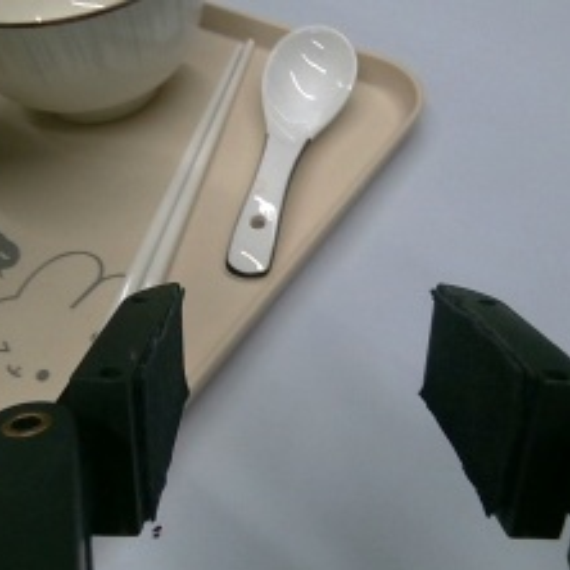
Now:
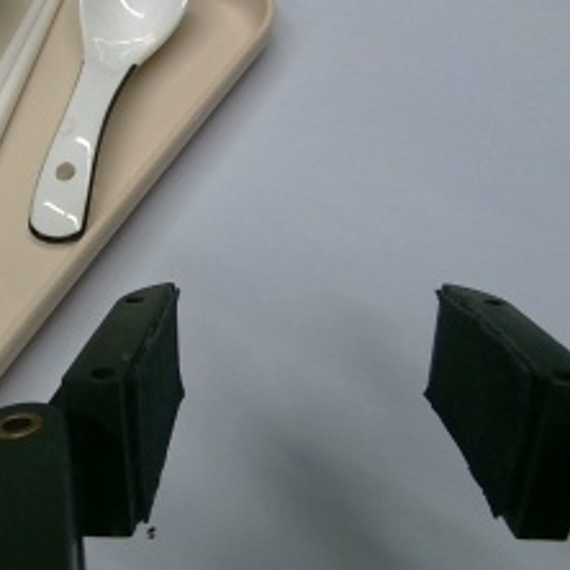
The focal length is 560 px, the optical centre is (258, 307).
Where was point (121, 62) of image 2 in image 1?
[298, 136]
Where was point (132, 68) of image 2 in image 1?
[307, 141]
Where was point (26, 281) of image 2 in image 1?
[224, 306]
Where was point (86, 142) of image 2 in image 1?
[270, 200]
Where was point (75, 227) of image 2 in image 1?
[264, 266]
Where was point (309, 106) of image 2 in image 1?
[451, 181]
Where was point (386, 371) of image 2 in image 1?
hidden
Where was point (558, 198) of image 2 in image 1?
out of view
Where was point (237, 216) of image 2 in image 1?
[392, 269]
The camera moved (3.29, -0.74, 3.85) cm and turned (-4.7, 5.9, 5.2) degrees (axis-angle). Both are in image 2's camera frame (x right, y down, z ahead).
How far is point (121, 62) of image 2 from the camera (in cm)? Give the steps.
Same point in image 1: (298, 136)
Lens distortion: small
Without the rotation = (298, 136) rotated by (4.7, -5.9, -5.2) degrees = (222, 84)
Disparity in x = 222 - 121 = 101 px
Pixels from centre = 222 - 258 = -36 px
Depth = (focal length * move right - pixels from centre * move ahead) / disparity = (560 * 3.29 - (-36) * 3.85) / 101 = (1842.4 - (-138.6)) / 101 = 1981 / 101 = 19.6 cm
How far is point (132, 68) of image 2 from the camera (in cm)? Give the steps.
Same point in image 1: (307, 141)
Lens distortion: small
Without the rotation = (307, 141) rotated by (4.7, -5.9, -5.2) degrees = (232, 89)
Disparity in x = 232 - 132 = 100 px
Pixels from centre = 232 - 258 = -26 px
Depth = (focal length * move right - pixels from centre * move ahead) / disparity = (560 * 3.29 - (-26) * 3.85) / 100 = (1842.4 - (-100.1)) / 100 = 1942.5 / 100 = 19.4 cm
